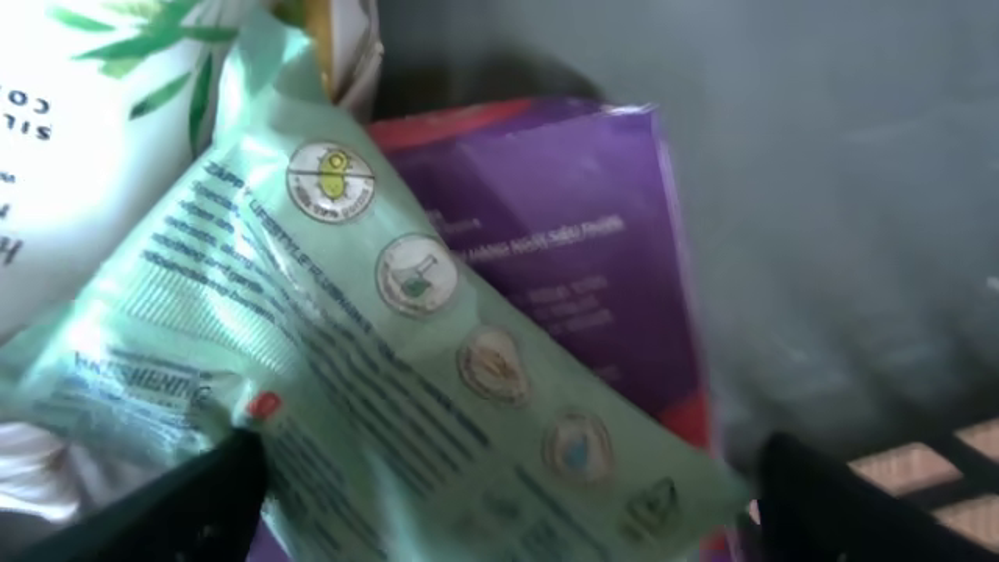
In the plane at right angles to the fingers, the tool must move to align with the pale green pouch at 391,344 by 1.7 cm to the left and 2.8 cm up.
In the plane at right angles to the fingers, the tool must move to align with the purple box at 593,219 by 1.8 cm to the right and 4.1 cm up.
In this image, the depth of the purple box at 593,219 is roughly 9.6 cm.
